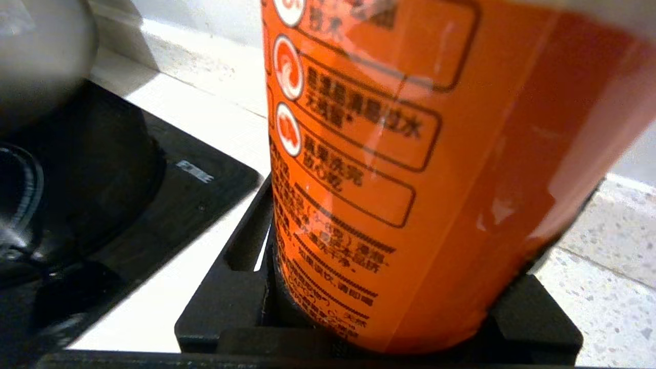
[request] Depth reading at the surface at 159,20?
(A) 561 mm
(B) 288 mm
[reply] B
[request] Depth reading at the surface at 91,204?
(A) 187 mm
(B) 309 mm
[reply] A
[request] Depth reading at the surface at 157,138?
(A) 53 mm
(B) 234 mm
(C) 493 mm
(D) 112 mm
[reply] B
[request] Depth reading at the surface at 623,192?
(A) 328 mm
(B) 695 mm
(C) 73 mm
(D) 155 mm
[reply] D
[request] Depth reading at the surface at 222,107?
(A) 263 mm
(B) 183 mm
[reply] A
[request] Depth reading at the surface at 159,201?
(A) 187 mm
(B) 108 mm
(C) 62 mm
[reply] A
